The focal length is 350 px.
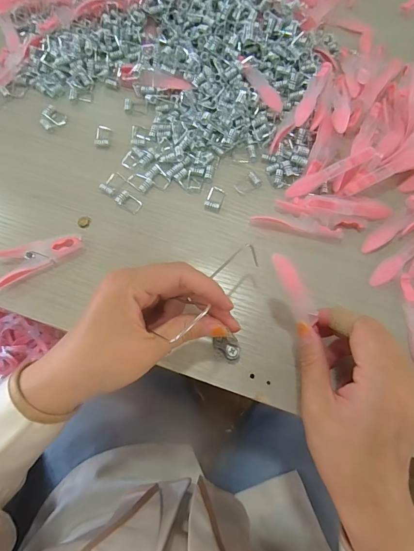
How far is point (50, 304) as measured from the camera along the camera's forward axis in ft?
1.004

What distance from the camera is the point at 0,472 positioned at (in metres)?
0.250

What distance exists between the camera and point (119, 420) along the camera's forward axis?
443 millimetres

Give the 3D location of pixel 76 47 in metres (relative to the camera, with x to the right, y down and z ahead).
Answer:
(-0.135, -0.236, 0.365)

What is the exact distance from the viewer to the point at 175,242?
31.7 cm

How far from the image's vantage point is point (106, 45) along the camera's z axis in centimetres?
37.4

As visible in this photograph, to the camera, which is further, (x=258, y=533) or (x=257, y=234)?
(x=258, y=533)

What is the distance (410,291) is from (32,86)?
41.3cm

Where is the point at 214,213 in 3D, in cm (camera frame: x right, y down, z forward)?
(0.7, -5.6, 32.1)

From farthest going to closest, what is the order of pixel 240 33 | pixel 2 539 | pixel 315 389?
pixel 240 33, pixel 2 539, pixel 315 389

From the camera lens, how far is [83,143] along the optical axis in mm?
354

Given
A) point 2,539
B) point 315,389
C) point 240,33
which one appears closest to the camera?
point 315,389

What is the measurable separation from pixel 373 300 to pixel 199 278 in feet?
0.487

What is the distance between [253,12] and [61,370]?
1.253 feet

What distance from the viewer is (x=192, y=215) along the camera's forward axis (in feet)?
1.058

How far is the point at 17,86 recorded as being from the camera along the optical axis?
368 mm

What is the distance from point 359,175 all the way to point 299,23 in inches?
6.84

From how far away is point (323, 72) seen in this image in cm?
34.0

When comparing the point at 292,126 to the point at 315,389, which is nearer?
the point at 315,389

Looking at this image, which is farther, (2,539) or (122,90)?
(122,90)

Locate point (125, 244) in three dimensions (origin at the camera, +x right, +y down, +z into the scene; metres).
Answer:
(-0.073, -0.028, 0.315)

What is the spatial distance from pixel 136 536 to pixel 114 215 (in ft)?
0.829

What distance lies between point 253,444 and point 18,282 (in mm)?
339
